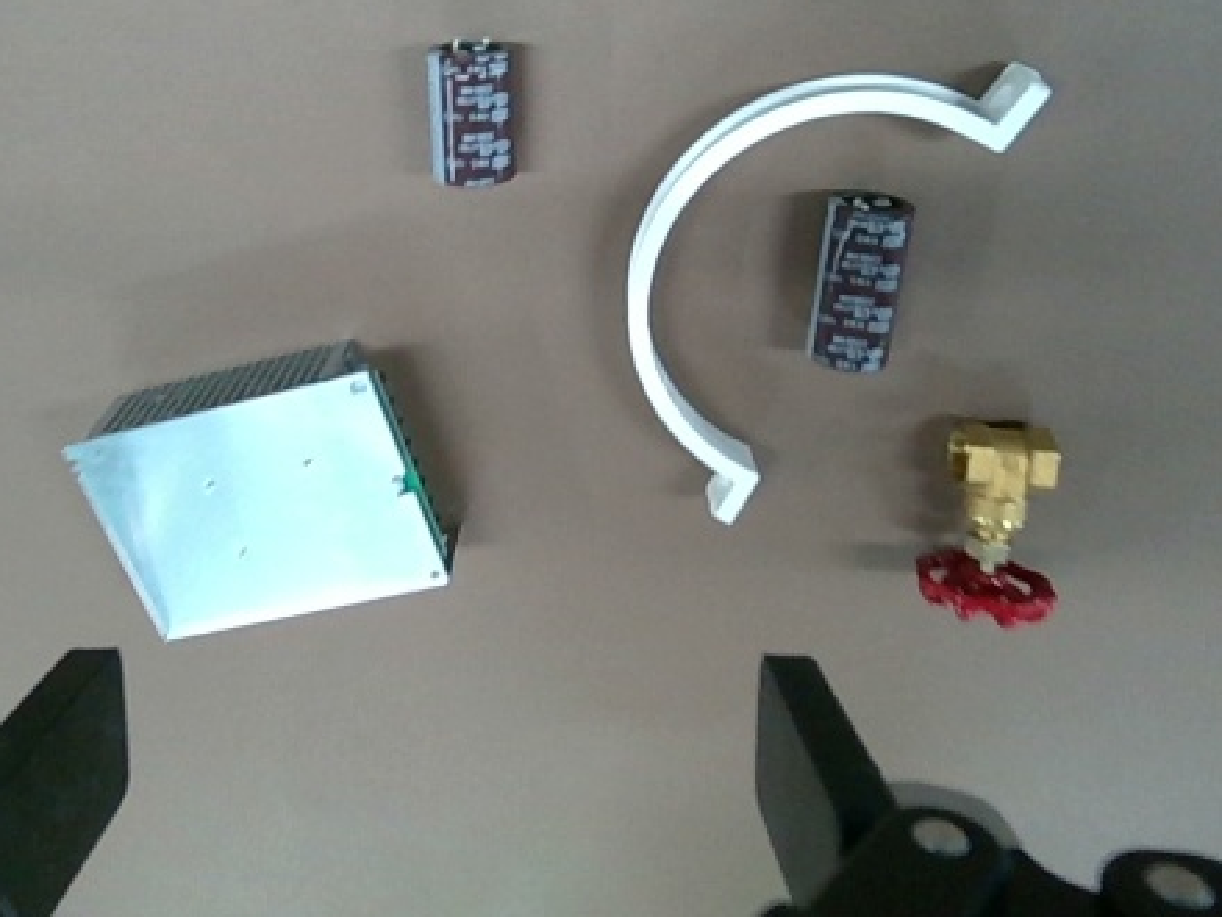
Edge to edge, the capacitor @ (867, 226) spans 1 inch.
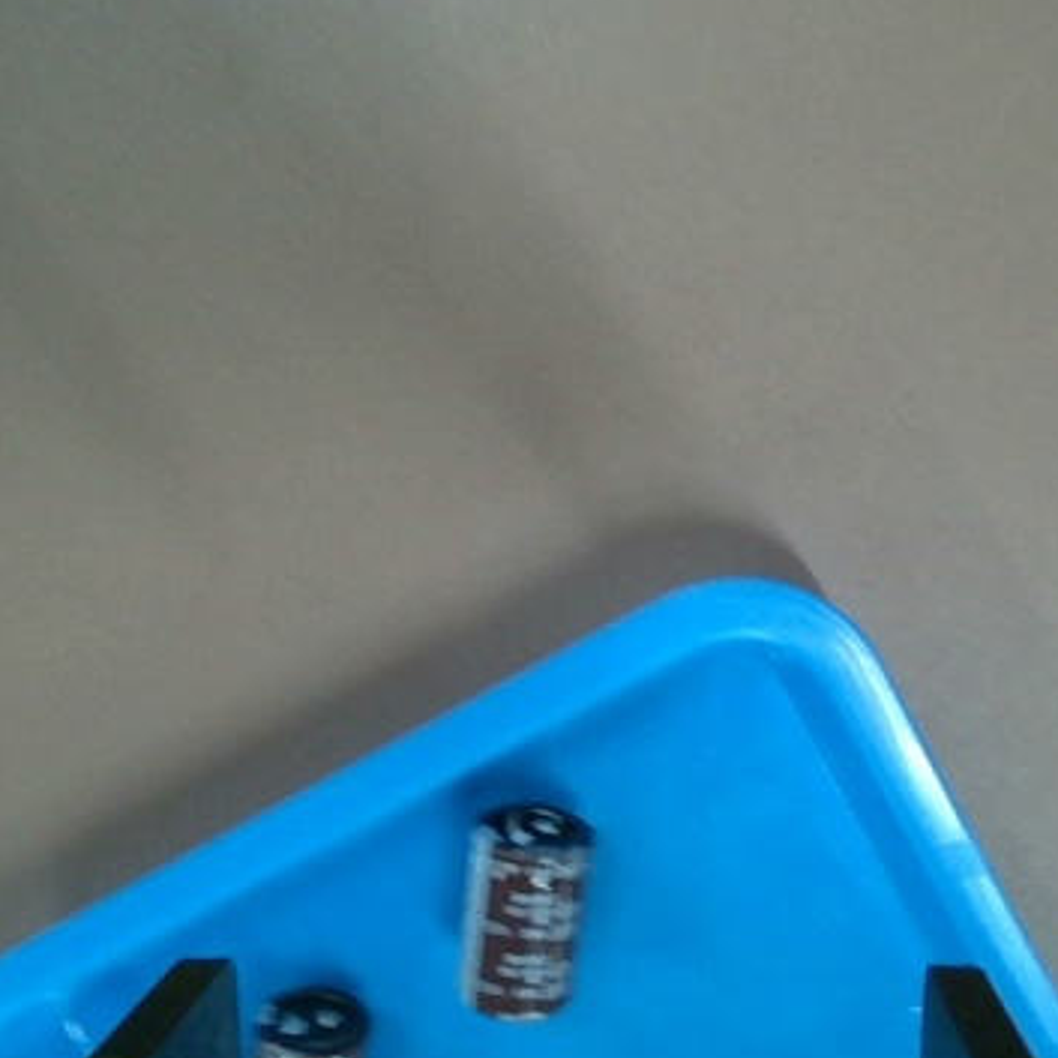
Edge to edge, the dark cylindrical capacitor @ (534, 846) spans 1 inch.
